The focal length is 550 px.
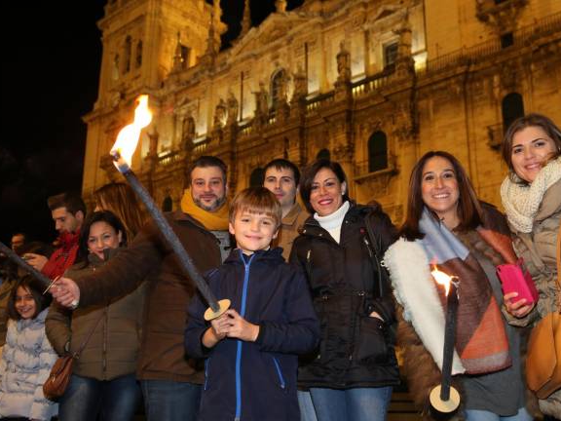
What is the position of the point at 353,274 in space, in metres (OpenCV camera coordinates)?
(0.46, 0.40, 3.48)

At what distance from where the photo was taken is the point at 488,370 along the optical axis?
9.86 feet

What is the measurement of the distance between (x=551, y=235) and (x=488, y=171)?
1601 cm

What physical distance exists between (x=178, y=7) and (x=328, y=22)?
13113 millimetres

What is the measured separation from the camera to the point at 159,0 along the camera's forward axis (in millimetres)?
33276

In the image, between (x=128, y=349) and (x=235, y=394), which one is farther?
(x=128, y=349)

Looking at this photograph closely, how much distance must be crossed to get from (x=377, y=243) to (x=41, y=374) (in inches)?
124

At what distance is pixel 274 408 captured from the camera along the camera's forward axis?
9.21 ft

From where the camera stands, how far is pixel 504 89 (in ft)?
60.8

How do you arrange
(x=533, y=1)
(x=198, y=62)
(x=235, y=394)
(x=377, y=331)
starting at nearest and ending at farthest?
(x=235, y=394)
(x=377, y=331)
(x=533, y=1)
(x=198, y=62)

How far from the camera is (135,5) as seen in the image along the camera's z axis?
33.9 meters

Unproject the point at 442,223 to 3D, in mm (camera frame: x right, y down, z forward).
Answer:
(1032, 84, 3522)

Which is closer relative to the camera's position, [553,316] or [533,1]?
[553,316]

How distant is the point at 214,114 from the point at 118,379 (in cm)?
2585

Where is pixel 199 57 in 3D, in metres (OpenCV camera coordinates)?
(-5.08, -9.52, 34.64)

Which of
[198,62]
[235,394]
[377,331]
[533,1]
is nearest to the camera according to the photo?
[235,394]

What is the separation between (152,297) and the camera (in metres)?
3.80

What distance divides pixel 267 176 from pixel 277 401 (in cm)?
229

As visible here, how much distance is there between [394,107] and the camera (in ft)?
69.2

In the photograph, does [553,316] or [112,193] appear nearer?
[553,316]

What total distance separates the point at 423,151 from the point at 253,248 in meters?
17.8

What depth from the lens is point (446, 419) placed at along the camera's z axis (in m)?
3.12

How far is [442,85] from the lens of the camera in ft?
65.0
